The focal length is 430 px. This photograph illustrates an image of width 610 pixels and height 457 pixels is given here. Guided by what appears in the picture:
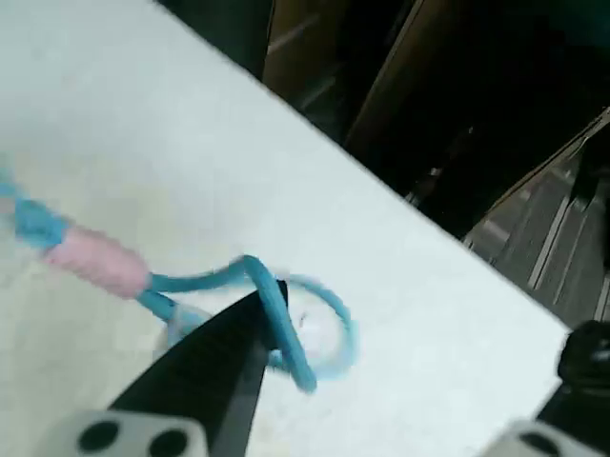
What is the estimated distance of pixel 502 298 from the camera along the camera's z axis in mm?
462

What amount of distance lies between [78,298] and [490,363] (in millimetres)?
373

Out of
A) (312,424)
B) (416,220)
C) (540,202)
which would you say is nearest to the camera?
(312,424)

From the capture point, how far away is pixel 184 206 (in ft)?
1.33

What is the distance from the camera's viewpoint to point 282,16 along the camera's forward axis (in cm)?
122.9

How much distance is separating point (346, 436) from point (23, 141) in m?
0.38

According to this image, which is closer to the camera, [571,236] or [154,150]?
[154,150]

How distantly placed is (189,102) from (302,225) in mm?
184

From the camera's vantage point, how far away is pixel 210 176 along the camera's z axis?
42.9cm

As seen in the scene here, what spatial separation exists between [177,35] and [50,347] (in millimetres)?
368

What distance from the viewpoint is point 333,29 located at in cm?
154.5

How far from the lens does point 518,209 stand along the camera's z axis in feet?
5.56

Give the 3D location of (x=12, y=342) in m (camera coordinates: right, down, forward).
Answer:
(-0.220, 0.083, 0.313)

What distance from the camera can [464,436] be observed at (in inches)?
14.82

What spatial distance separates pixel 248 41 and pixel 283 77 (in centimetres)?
26.1

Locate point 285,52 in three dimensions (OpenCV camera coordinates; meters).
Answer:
(-0.093, -0.551, 1.346)

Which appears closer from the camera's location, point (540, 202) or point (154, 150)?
point (154, 150)

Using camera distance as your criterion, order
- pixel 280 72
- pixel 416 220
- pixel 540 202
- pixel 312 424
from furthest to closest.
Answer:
pixel 540 202
pixel 280 72
pixel 416 220
pixel 312 424

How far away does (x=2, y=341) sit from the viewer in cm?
31.1

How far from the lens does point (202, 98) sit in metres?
0.47

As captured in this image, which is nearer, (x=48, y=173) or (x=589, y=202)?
(x=48, y=173)

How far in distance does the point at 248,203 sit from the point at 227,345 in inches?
13.10

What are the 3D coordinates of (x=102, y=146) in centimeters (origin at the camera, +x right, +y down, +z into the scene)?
(-20.3, -7.9, 41.1)
